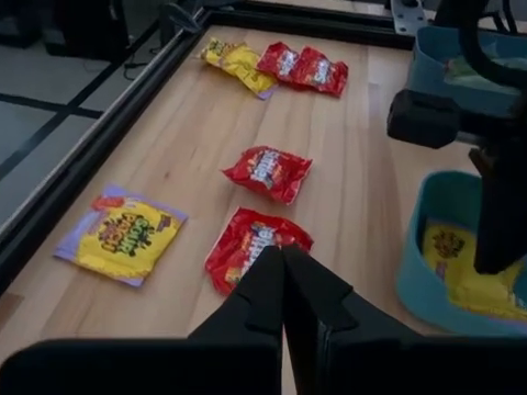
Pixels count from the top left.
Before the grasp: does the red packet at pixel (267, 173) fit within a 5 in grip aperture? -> yes
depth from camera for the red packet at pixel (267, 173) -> 307 mm.
